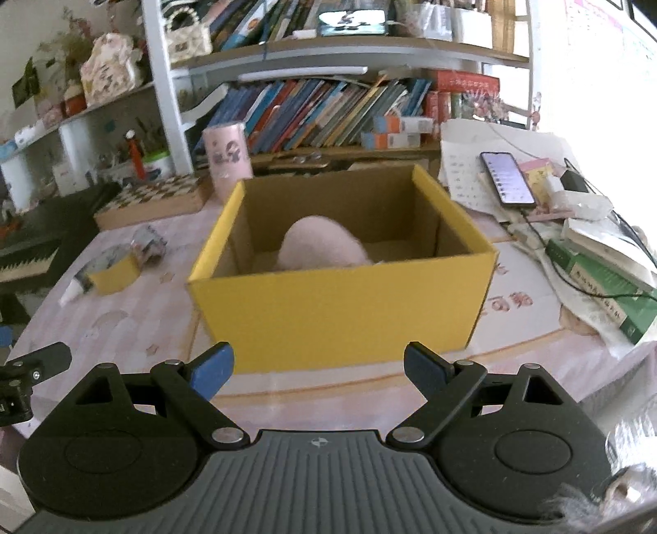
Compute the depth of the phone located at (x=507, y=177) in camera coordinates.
48.9 centimeters

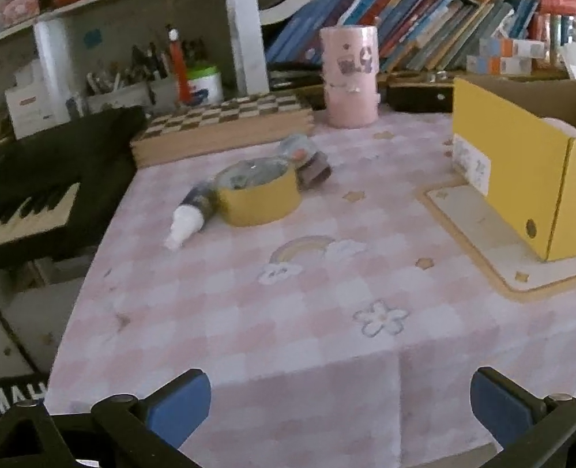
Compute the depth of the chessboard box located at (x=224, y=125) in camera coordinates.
64.8 centimeters

